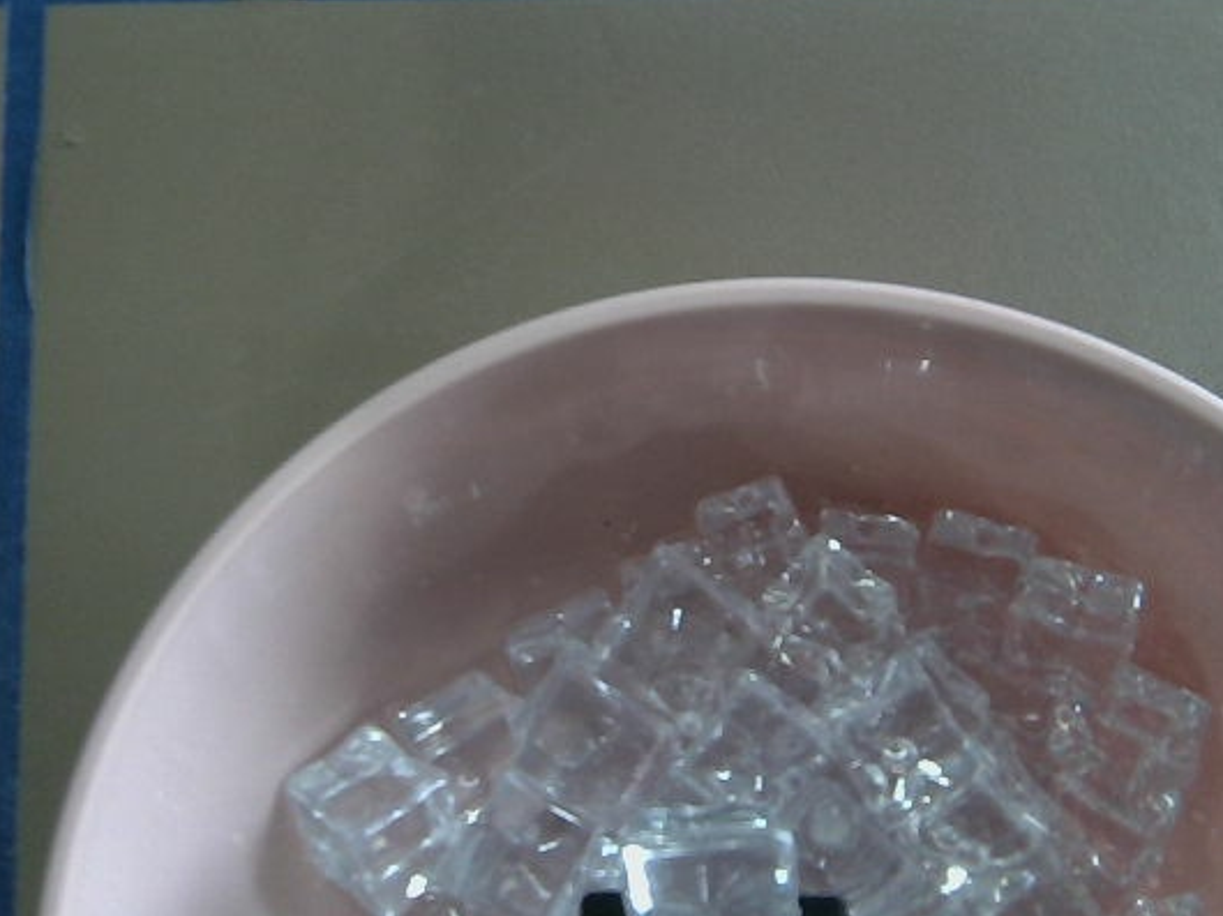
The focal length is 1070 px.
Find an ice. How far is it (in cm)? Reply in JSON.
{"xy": [377, 813], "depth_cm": 19.3}
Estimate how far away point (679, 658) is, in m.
0.194
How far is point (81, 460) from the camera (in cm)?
24.8
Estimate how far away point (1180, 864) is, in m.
0.190
